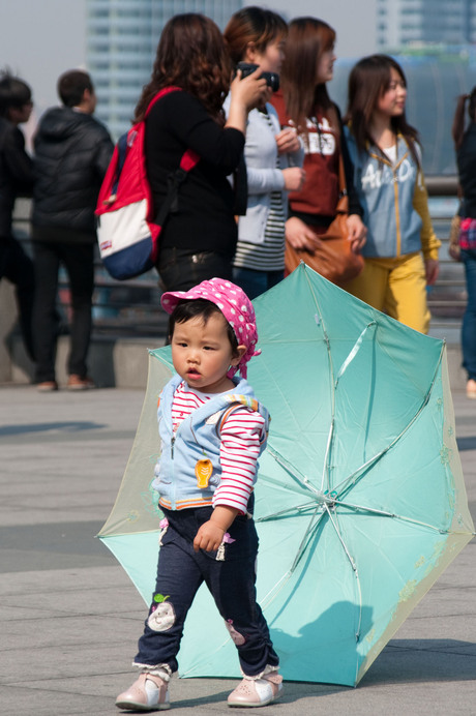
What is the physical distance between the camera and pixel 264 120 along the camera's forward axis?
12.5 m

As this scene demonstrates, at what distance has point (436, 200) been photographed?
82.7 ft

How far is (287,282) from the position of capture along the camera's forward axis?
25.4ft

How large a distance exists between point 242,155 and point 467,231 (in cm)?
865

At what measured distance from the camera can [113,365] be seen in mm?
24266

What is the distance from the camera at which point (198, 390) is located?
272 inches

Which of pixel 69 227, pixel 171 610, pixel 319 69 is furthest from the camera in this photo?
pixel 69 227

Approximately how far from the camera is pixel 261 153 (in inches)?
484

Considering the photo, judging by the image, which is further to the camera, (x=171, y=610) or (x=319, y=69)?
(x=319, y=69)

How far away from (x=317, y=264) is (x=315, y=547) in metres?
5.76

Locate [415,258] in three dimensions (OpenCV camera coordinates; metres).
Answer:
(0.89, -0.50, 14.86)

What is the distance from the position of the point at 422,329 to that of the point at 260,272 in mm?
2450

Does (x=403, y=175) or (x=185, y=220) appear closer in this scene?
(x=185, y=220)

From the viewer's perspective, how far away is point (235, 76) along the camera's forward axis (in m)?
11.6

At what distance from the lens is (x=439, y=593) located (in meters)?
9.25

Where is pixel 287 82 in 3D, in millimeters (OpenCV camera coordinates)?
(224, -1259, 13469)

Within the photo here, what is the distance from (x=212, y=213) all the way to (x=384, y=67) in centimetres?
383

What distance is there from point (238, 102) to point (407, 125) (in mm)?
3885

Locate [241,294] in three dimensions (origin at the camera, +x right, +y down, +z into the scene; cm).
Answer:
(1, -15, 693)

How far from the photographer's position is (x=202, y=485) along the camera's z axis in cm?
670

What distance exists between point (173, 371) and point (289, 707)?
1.18m

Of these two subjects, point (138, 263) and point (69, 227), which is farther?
point (69, 227)

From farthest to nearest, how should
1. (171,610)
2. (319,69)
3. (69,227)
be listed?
(69,227)
(319,69)
(171,610)
